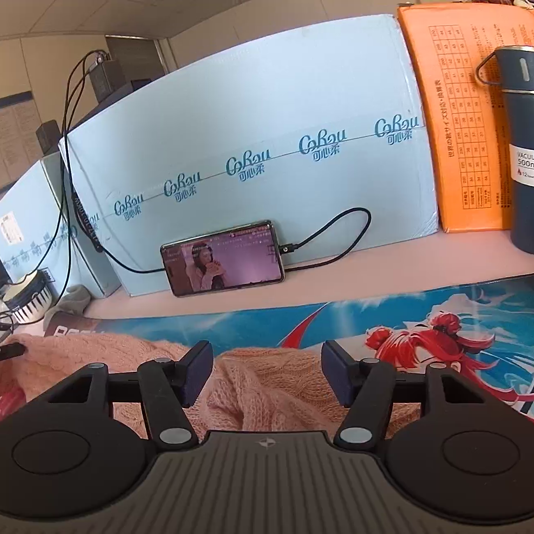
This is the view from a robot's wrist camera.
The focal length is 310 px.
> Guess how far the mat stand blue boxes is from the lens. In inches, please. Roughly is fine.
12 in or so.
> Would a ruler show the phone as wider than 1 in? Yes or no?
yes
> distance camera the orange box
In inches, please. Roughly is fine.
Around 10 in.
